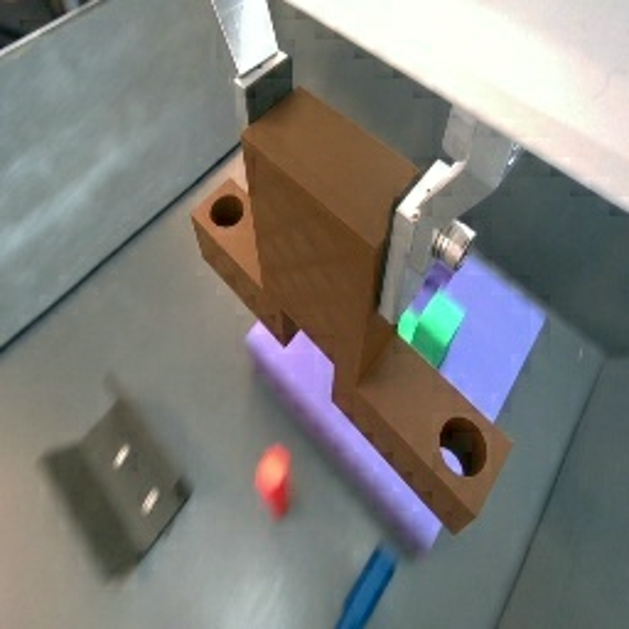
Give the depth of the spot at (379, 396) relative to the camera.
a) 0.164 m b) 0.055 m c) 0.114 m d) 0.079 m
a) 0.164 m

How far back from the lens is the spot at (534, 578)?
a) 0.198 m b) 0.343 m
b) 0.343 m

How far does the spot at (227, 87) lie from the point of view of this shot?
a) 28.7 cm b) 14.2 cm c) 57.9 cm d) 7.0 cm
c) 57.9 cm

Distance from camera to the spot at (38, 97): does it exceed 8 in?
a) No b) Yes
b) Yes

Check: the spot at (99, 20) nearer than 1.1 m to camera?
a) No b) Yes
b) Yes

